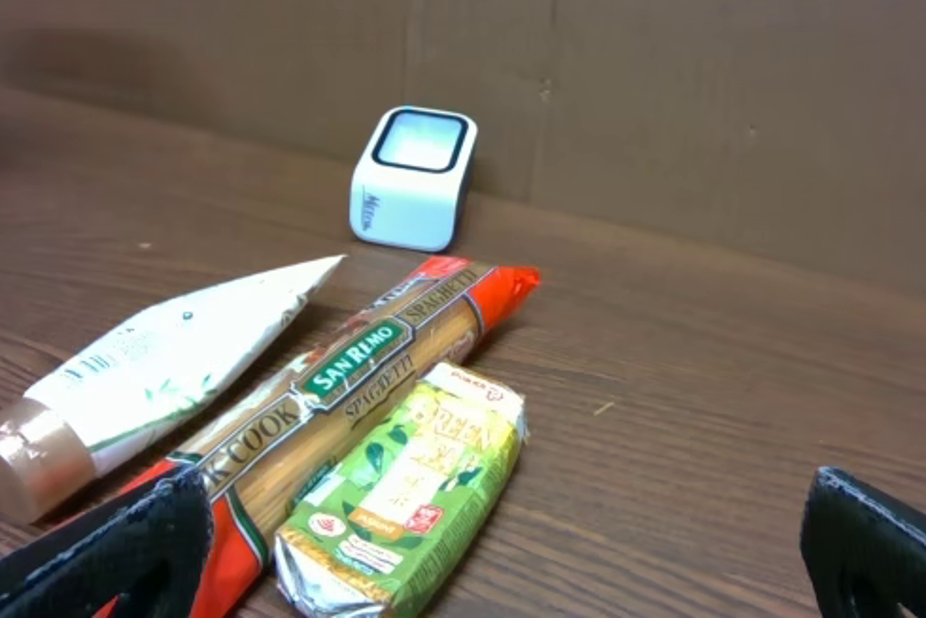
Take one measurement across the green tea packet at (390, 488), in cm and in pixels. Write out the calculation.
Real size ≈ 6.7 cm
Opposite edges: (346, 455), (465, 545)
Size in the image = √((465 - 346)² + (545 - 455)²) = 149 px
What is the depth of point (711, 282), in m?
0.529
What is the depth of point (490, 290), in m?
0.394
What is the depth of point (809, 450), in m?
0.359
